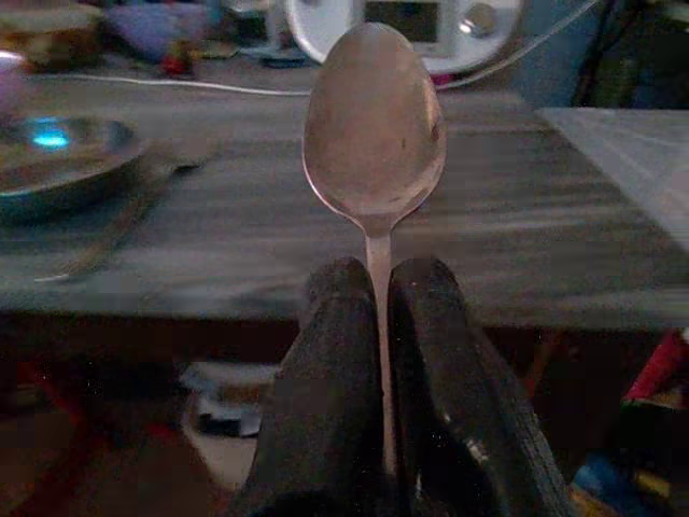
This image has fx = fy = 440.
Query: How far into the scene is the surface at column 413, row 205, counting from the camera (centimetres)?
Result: Somewhere near 12.3 cm.
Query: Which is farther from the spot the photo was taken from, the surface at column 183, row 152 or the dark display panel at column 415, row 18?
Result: The dark display panel at column 415, row 18 is the more distant one.
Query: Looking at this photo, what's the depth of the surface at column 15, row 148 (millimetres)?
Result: Roughly 323 mm from the viewpoint.
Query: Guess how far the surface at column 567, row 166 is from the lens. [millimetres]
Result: Close to 361 mm.
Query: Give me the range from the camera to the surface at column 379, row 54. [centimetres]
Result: Looks like 12.7 cm.
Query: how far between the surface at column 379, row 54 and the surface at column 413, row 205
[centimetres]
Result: It's about 4.5 cm.
